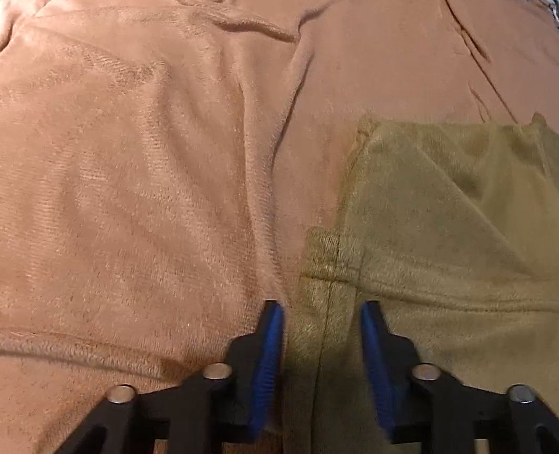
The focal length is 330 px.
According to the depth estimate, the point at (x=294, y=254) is 13.2 centimeters from the camera.
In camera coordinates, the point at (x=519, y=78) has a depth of 23.6 centimeters.
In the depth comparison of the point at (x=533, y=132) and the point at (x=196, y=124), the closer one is the point at (x=196, y=124).
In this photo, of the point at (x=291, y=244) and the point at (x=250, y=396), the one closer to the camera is the point at (x=250, y=396).
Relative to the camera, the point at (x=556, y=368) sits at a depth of 11.5 centimeters.
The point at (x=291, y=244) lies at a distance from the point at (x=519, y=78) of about 30.0 centimeters.
